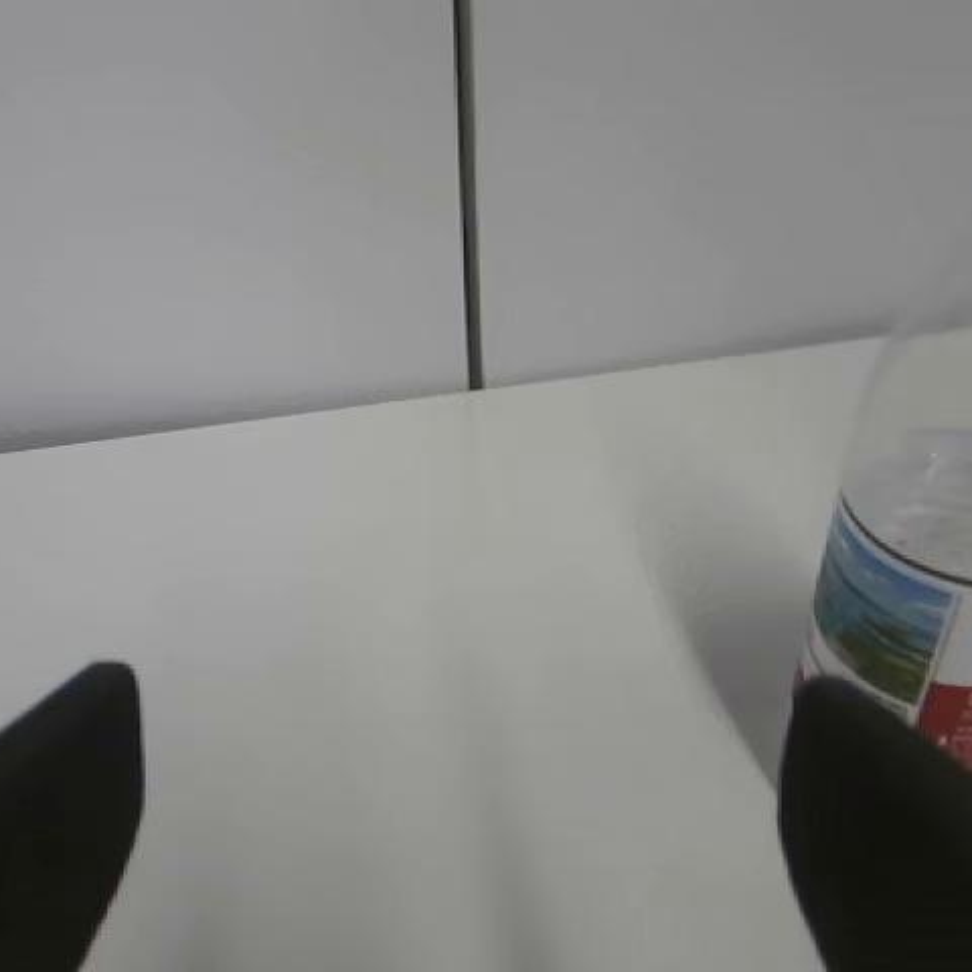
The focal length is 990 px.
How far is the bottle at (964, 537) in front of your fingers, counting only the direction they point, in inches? 4.6 inches
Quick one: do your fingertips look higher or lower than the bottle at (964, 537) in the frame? lower
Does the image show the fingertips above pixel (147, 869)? yes
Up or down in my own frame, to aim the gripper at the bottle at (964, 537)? down
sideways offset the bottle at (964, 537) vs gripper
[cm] 12.0 centimeters to the right
